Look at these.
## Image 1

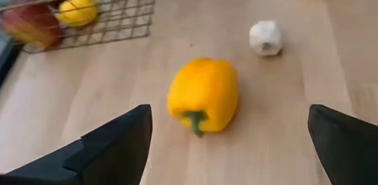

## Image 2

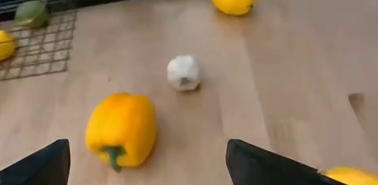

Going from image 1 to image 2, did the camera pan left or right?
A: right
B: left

A

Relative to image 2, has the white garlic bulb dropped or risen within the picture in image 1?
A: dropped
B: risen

B

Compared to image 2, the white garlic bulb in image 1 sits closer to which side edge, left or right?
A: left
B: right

B

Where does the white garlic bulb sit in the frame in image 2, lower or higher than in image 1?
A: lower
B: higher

A

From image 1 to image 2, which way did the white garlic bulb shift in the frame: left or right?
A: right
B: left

B

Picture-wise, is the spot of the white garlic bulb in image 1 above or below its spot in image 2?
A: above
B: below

A

